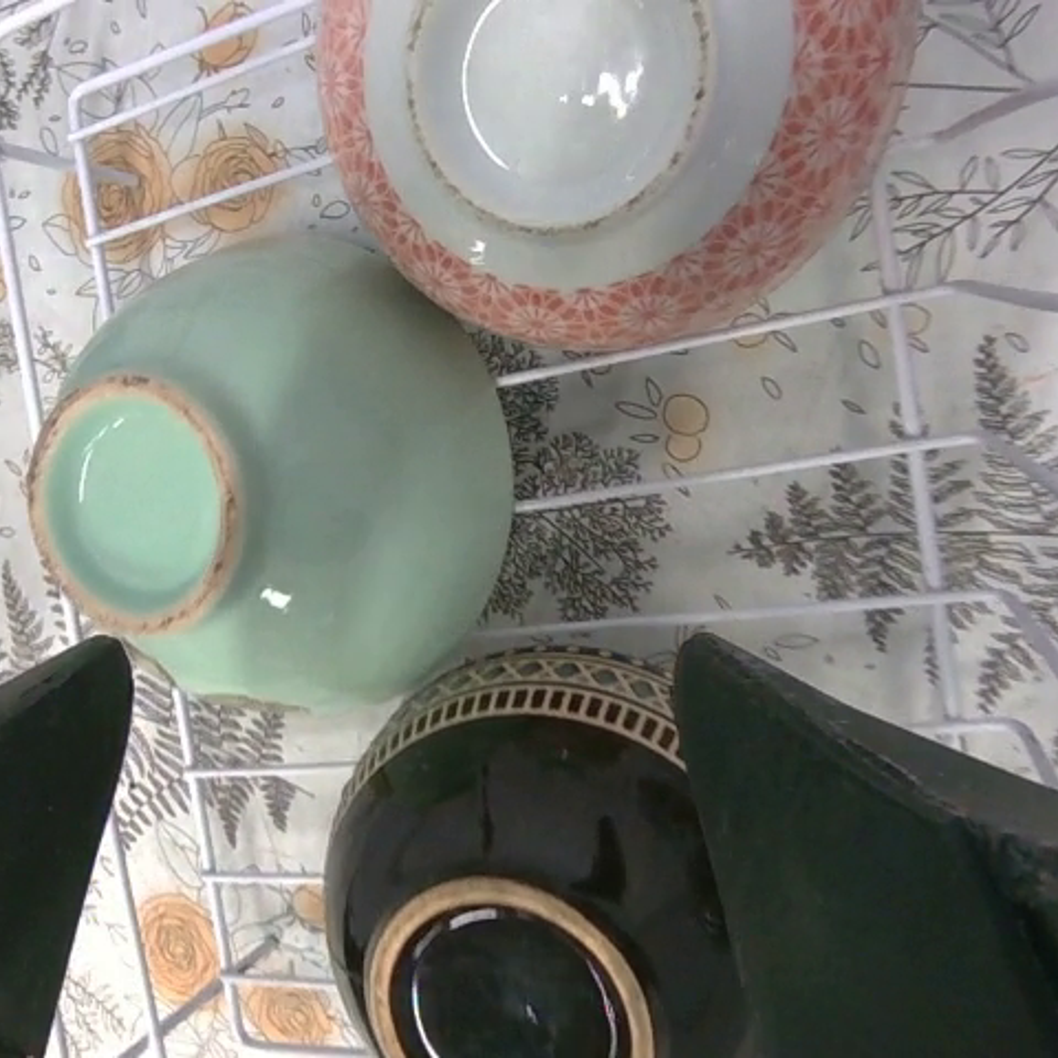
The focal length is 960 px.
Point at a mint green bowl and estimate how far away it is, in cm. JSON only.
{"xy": [289, 474], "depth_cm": 17.7}
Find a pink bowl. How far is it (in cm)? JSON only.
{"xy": [620, 133], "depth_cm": 14.8}
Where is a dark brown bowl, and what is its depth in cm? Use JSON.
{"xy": [521, 882], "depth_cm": 17.0}
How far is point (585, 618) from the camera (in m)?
0.246
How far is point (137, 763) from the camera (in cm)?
30.4
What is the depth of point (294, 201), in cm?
26.3
